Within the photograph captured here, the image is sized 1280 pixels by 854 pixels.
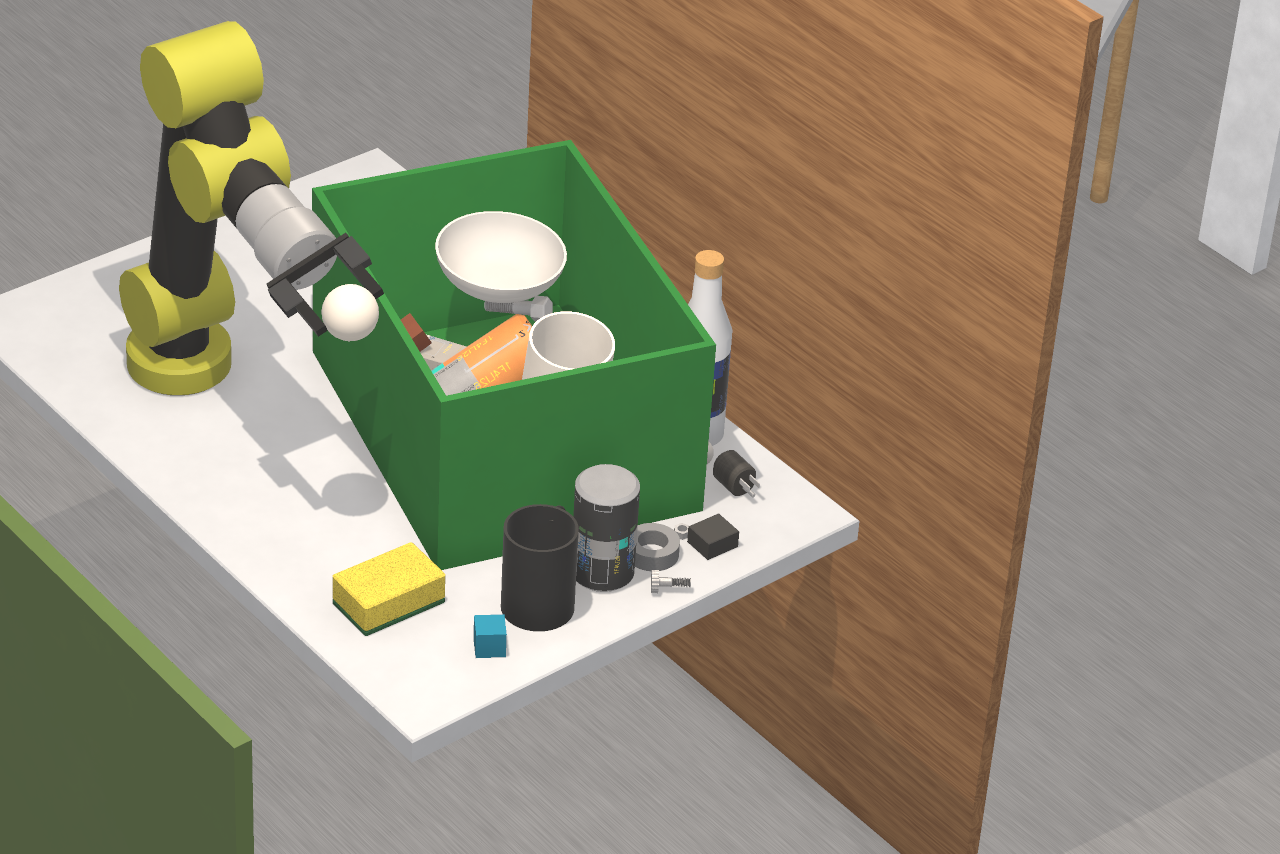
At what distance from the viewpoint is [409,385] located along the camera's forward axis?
372.5 cm

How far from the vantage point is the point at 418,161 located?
5.635 meters

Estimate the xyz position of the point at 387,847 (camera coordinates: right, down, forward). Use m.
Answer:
(-0.308, 0.513, 4.448)

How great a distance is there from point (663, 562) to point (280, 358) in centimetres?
54.2

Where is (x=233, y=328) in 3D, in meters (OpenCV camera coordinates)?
(-0.455, -0.110, 4.081)

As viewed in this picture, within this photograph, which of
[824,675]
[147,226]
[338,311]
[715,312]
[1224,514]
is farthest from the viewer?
[147,226]

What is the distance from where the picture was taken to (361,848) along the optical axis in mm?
4444

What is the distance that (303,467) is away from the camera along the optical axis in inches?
153.20

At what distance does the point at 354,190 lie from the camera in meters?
3.933

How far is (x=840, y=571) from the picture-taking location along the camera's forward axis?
171.87 inches

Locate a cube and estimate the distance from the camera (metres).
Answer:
(489,636), 3.648 metres

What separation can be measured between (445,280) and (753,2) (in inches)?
18.36

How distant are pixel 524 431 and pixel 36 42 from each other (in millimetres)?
2393

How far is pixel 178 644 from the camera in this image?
472.2 cm

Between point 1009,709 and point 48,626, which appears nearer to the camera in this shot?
point 48,626

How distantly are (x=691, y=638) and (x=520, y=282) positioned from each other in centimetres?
88.3

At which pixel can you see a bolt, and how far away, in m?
(666, 581), 3.750 m

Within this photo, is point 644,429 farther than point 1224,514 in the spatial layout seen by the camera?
No

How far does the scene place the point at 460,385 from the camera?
3.884 meters
